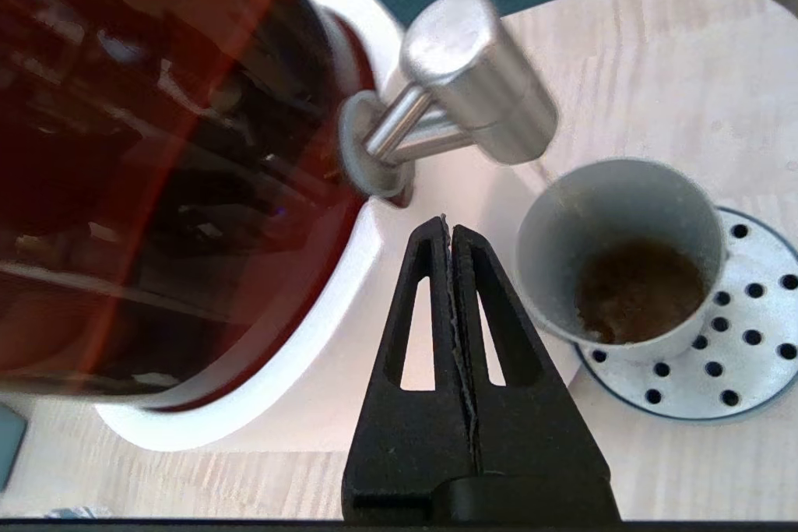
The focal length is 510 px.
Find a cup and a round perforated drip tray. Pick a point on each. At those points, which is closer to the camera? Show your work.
Cup: pixel (623, 203), depth: about 22.3 cm
Round perforated drip tray: pixel (744, 359), depth: about 24.9 cm
Compare the depths: 22.3 < 24.9
Answer: cup
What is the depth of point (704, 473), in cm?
28.1
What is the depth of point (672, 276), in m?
0.24
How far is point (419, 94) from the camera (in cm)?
13.6
